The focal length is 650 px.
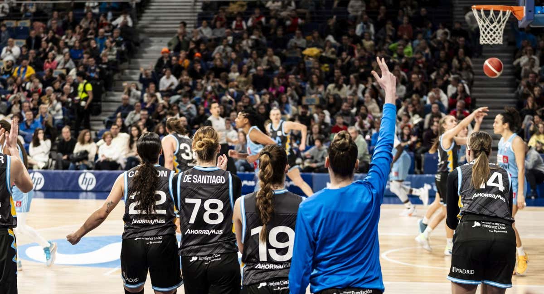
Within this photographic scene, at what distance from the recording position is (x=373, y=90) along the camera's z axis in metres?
18.5

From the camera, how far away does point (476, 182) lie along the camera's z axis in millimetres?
5441

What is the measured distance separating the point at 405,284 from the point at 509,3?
16.4 metres

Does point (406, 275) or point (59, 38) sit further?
point (59, 38)

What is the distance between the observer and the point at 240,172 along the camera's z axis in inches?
651

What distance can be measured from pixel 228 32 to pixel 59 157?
710cm

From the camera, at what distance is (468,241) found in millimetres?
5387

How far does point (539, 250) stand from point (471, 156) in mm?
5219

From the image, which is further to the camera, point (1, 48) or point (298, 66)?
point (1, 48)

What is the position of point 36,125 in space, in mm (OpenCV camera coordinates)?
(-6920, -633, 19219)

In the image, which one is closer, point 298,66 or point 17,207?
point 17,207

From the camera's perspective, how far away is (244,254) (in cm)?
441

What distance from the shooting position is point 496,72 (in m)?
11.2

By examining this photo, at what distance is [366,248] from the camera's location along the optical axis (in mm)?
3559

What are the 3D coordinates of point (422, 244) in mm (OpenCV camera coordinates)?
(2254, 1459, 9812)

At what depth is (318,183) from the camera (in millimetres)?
15773

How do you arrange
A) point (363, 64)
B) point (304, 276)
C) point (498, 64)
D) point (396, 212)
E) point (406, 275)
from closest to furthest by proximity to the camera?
point (304, 276), point (406, 275), point (498, 64), point (396, 212), point (363, 64)

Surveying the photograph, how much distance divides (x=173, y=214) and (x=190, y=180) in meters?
0.51

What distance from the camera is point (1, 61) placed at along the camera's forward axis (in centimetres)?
2302

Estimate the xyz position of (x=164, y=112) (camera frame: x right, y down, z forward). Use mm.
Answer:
(-3012, -957, 18297)

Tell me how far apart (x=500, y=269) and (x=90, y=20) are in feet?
66.8

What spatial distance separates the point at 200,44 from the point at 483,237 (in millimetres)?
17054

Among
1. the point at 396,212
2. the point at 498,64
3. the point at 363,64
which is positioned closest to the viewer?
the point at 498,64
